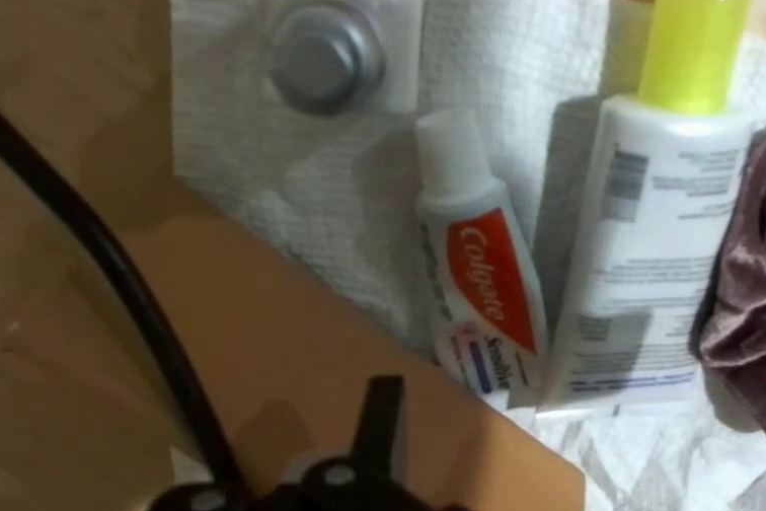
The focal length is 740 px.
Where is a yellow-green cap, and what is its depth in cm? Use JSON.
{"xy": [698, 16], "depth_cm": 17.2}
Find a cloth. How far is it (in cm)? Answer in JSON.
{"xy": [698, 493], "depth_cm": 25.2}
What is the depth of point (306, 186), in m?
0.20
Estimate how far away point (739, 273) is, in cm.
20.0
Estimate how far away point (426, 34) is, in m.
0.19
